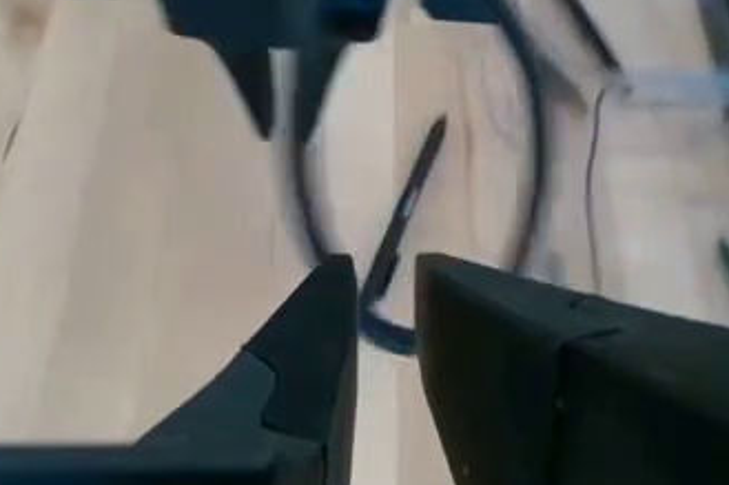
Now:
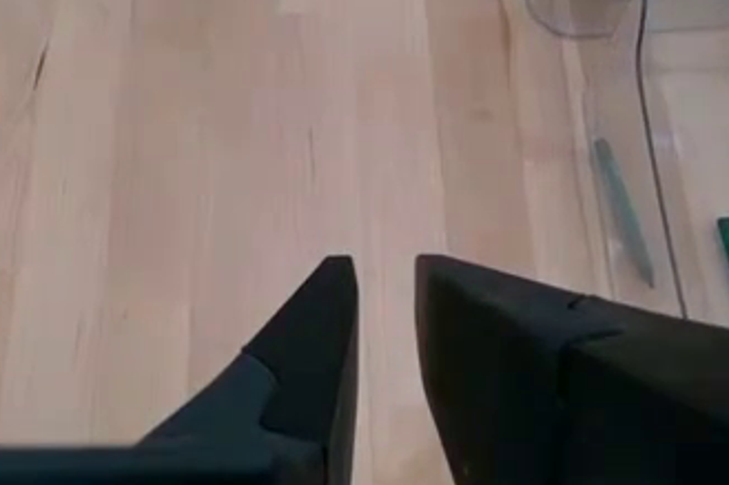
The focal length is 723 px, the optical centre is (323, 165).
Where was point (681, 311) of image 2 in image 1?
hidden
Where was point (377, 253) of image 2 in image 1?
hidden
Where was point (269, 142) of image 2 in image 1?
[231, 230]
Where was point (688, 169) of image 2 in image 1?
[632, 288]
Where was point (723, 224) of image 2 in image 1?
hidden
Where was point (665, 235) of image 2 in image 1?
hidden
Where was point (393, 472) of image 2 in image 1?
out of view
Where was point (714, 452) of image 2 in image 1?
on the gripper
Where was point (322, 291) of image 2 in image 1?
on the gripper
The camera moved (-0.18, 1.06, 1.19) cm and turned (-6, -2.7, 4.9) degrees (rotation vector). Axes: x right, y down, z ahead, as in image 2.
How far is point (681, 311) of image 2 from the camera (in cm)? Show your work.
Match in image 1: hidden, so can't triangulate
Depth by eye ≈ 39.2 cm
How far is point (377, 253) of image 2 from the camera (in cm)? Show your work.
Match in image 1: hidden, so can't triangulate
Depth by eye ≈ 40.0 cm
